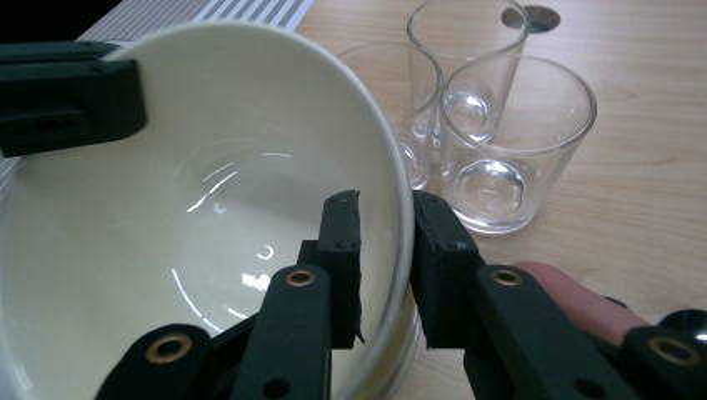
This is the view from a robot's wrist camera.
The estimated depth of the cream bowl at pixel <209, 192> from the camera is 152 millimeters.
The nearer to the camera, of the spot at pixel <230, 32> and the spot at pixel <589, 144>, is the spot at pixel <230, 32>.
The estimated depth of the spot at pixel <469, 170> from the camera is 190 millimeters.
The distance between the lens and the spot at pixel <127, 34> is 461 millimeters.
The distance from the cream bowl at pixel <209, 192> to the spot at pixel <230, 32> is 77 millimeters.
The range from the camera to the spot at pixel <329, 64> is 90 millimeters.
